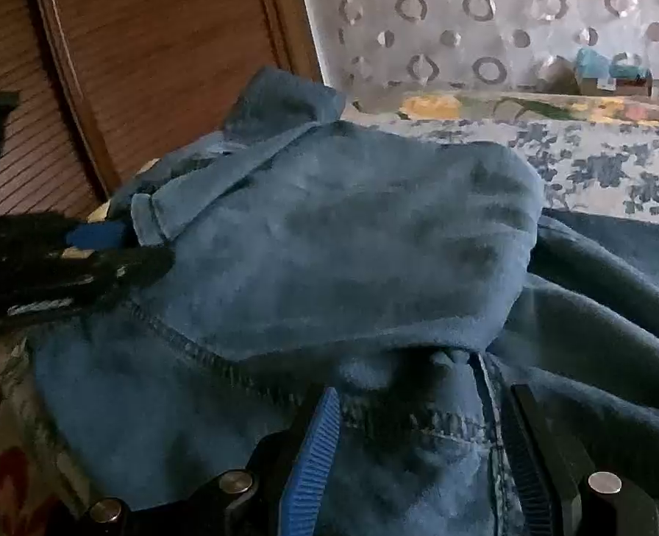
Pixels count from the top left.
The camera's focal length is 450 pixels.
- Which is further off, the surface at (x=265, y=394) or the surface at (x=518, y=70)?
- The surface at (x=518, y=70)
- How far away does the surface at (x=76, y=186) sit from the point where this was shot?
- 0.816 m
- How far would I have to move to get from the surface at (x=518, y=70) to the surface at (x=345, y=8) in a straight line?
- 0.964 m
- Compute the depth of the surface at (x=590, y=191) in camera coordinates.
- 0.311 m
